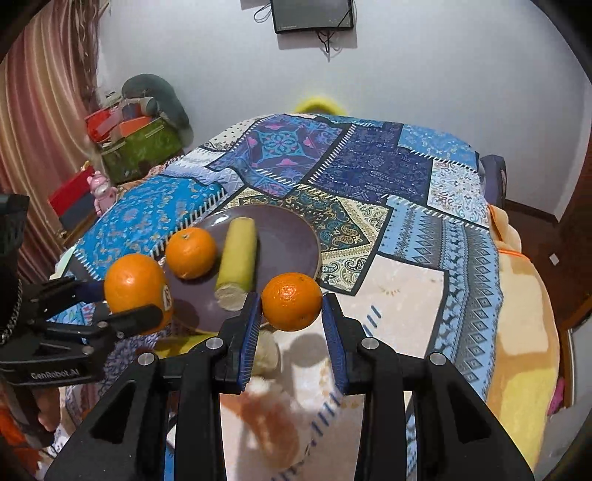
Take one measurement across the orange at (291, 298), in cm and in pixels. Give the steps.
Physical span ~ 3.2 cm
Edges: (291, 272), (291, 330)
Span in the image = 330 - 272 = 58 px
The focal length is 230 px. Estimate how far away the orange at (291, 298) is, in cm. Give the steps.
Depth = focal length * physical span / span in the image = 230 * 3.2 / 58 = 12.7 cm
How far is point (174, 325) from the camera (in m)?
0.214
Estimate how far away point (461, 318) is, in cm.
17.7
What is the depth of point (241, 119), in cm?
125.2
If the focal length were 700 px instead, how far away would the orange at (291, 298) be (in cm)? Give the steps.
Depth = focal length * physical span / span in the image = 700 * 3.2 / 58 = 38.6 cm
